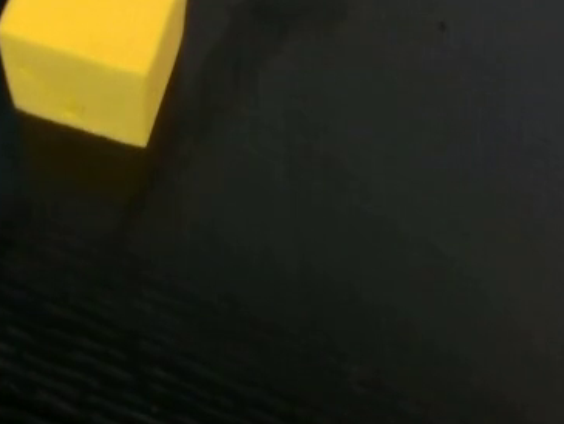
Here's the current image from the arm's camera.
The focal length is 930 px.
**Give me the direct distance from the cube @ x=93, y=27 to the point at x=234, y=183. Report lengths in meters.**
About 0.055 meters, straight-line.

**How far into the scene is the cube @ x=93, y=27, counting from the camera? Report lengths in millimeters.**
It's roughly 223 millimeters from the lens.

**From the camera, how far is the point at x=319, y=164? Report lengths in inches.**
That's 10.1 inches.

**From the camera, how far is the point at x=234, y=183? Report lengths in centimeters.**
Maybe 25.0 centimeters.

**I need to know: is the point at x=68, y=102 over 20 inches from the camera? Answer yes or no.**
No.

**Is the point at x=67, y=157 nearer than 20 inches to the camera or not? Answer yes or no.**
Yes.

